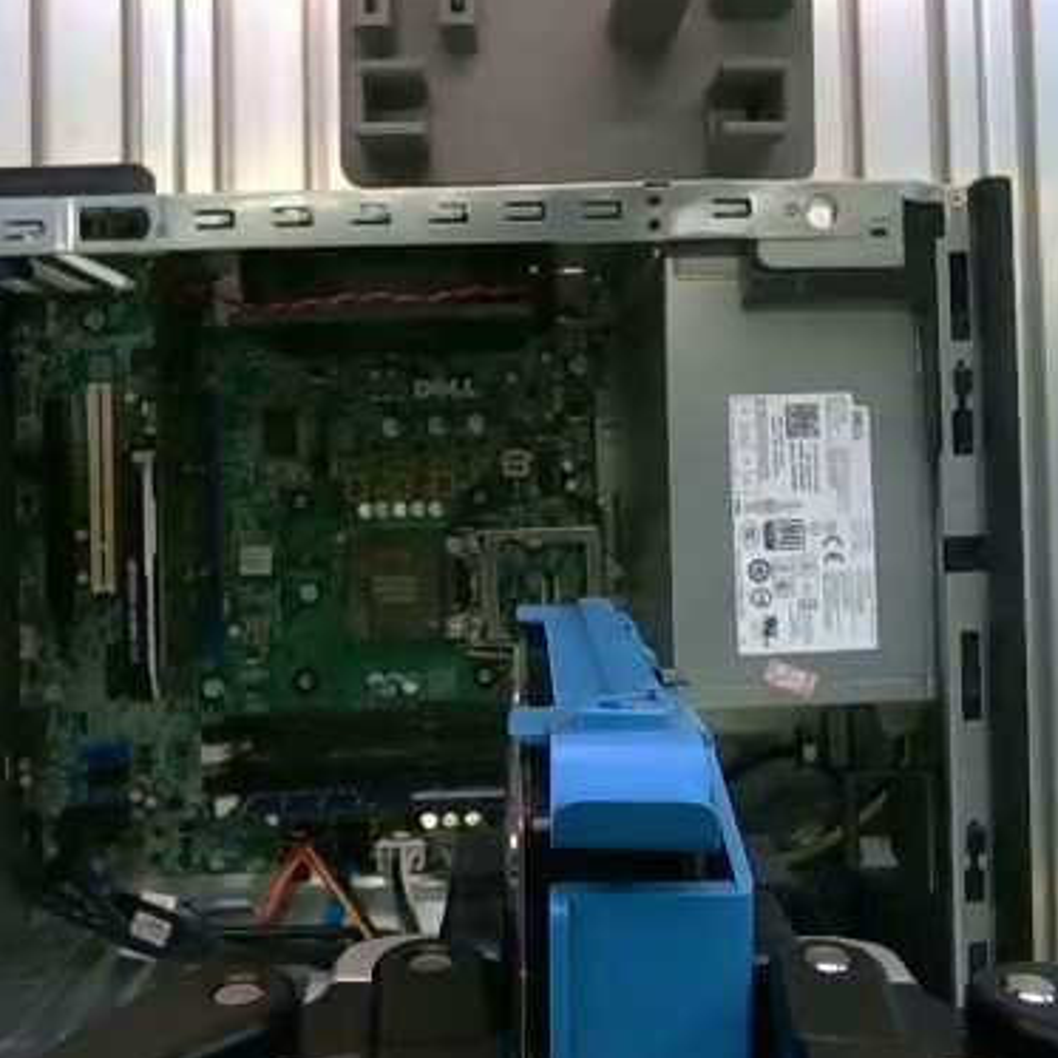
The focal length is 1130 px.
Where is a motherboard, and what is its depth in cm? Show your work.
Position in the image: (287, 531)
Edges: (22, 573), (609, 569)
Size in pixels = √((609 - 22)² + (573 - 569)²) = 587 px
Physical size ≈ 24.4 cm
Depth = focal length × physical size / size in pixels = 1130 × 24.4 / 587 = 47.0 cm
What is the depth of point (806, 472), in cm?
33.8
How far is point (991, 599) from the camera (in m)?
0.328
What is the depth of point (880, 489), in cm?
33.8
